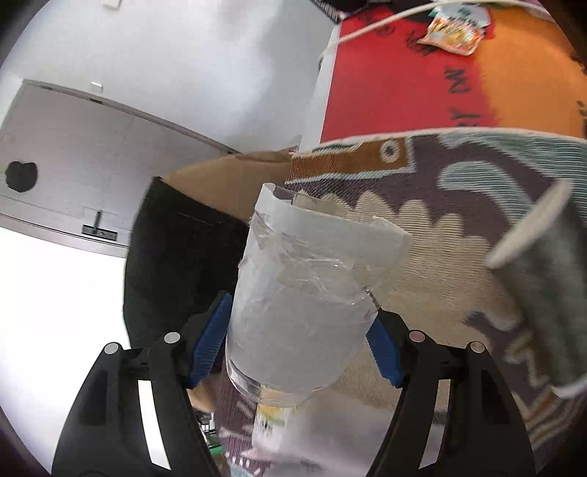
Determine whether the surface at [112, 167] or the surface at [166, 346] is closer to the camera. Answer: surface at [166, 346]
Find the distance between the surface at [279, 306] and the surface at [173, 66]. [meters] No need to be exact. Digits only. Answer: 1.11
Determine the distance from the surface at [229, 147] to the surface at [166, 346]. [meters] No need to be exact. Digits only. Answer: 1.73
